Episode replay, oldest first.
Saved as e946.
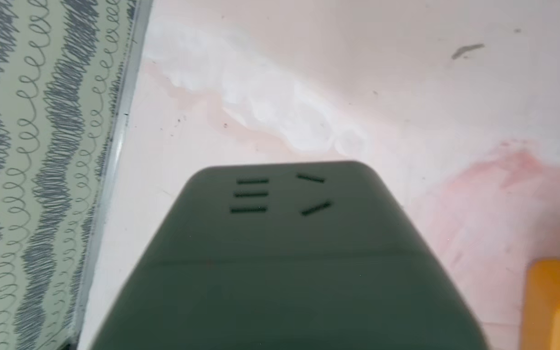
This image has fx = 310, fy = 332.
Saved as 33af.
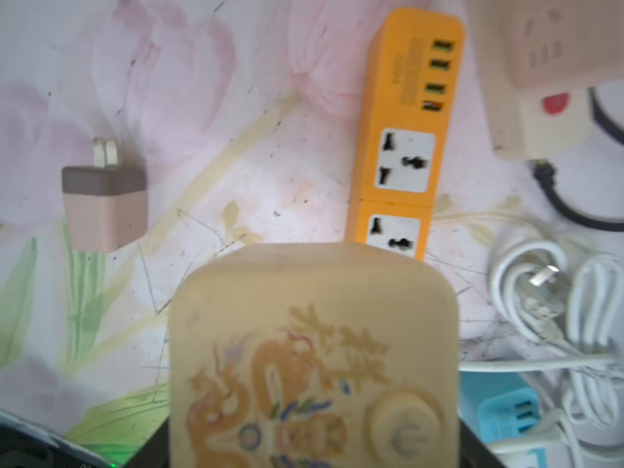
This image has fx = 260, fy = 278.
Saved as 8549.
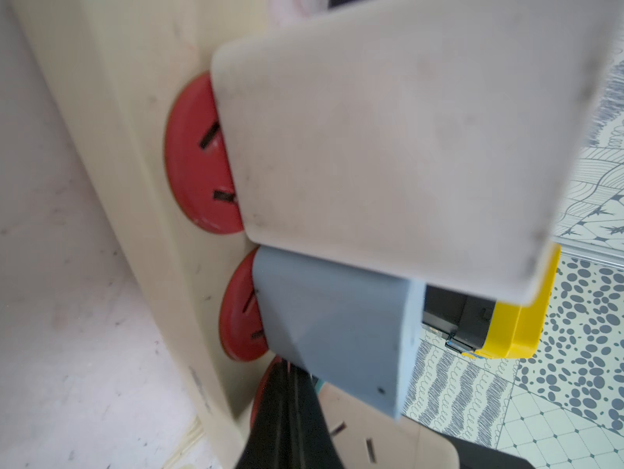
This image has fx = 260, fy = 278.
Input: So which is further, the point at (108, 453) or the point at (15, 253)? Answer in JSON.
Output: {"value": "point at (108, 453)"}
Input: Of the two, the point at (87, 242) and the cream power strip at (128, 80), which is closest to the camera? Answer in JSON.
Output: {"value": "cream power strip at (128, 80)"}
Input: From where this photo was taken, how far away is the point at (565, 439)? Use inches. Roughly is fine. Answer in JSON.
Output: {"value_in": 25}
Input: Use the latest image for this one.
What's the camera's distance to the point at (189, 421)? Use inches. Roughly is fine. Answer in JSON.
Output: {"value_in": 5}
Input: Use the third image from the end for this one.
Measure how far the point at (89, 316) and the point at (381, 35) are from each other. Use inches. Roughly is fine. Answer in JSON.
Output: {"value_in": 13}
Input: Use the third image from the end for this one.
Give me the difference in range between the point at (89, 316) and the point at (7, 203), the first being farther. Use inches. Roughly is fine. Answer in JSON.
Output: {"value_in": 2}
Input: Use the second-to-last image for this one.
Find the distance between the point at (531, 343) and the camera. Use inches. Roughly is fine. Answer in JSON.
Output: {"value_in": 9}
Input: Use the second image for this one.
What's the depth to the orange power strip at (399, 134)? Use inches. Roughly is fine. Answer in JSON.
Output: {"value_in": 6}
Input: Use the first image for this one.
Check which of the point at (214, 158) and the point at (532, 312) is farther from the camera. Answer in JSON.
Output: {"value": "point at (214, 158)"}
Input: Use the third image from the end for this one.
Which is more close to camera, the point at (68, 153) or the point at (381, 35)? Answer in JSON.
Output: {"value": "point at (381, 35)"}
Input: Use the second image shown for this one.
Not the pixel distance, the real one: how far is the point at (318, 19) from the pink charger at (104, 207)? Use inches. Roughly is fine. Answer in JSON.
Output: {"value_in": 7}
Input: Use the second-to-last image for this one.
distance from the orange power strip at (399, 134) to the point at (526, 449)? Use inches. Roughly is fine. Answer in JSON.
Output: {"value_in": 10}
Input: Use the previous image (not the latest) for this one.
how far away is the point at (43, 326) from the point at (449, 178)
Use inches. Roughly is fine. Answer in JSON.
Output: {"value_in": 12}
